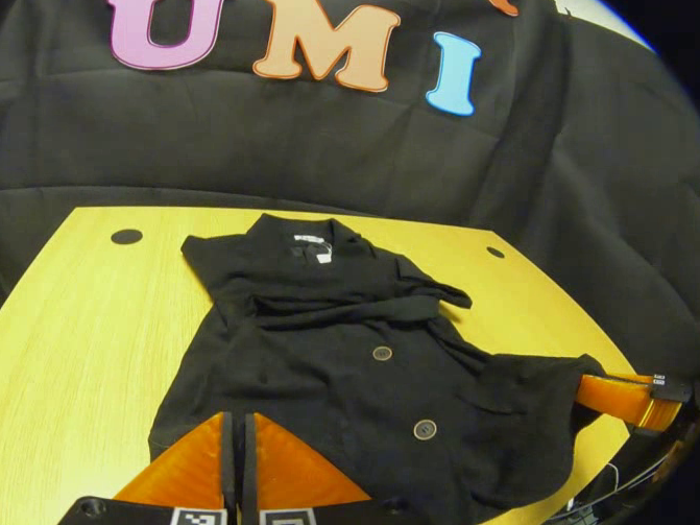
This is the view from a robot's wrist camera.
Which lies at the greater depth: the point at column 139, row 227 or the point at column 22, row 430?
The point at column 139, row 227
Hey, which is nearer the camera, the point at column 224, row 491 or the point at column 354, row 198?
The point at column 224, row 491
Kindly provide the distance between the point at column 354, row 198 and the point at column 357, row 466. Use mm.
751 millimeters
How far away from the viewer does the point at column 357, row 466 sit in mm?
199 millimeters
